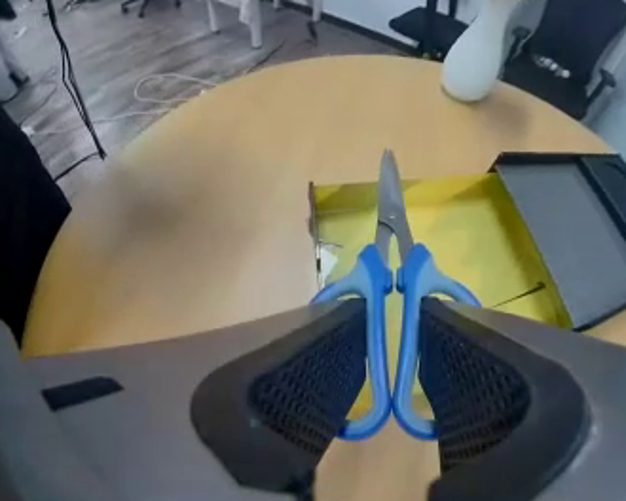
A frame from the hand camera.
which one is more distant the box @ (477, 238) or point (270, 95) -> Point (270, 95).
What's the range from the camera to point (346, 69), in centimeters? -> 45.2 centimeters.
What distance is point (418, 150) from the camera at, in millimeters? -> 360 millimeters.
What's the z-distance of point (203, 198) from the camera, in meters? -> 0.329 meters.
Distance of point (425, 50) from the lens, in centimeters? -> 124.8 centimeters.
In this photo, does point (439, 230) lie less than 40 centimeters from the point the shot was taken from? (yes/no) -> Yes.
